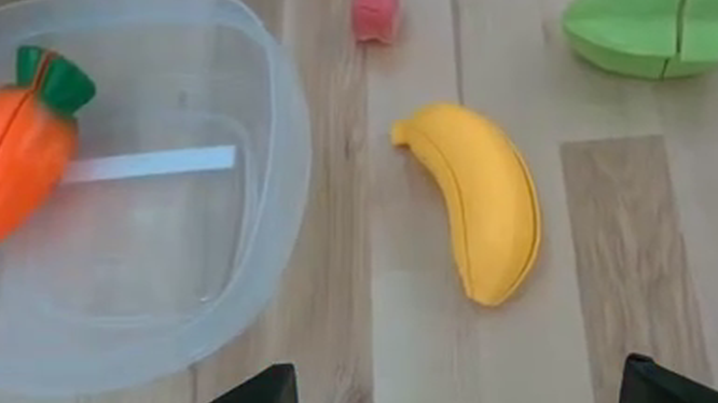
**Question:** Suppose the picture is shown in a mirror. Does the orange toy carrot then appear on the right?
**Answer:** yes

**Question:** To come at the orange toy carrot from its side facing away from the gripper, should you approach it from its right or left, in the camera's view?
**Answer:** left

